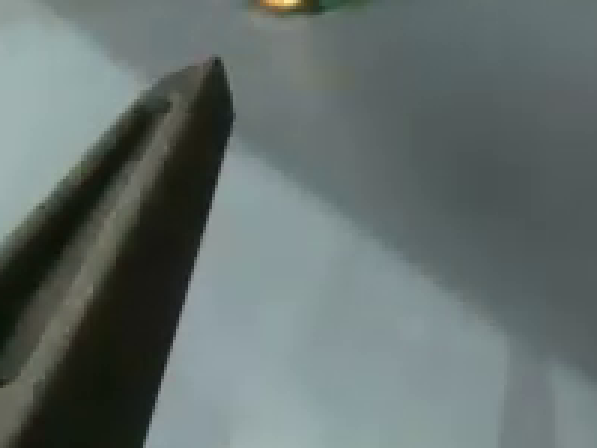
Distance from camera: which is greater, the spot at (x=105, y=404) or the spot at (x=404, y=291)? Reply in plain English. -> It's the spot at (x=404, y=291).
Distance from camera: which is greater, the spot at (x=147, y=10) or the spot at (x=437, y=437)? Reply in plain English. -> It's the spot at (x=147, y=10).
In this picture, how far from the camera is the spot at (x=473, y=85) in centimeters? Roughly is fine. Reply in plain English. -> Estimated at 38 cm.
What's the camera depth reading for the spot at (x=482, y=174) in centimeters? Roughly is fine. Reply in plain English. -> That's 36 cm.
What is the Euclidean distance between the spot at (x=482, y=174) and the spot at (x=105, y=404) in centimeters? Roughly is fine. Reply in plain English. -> It comes to 28 cm.
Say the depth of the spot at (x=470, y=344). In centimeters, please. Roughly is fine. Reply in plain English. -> Somewhere near 34 cm.
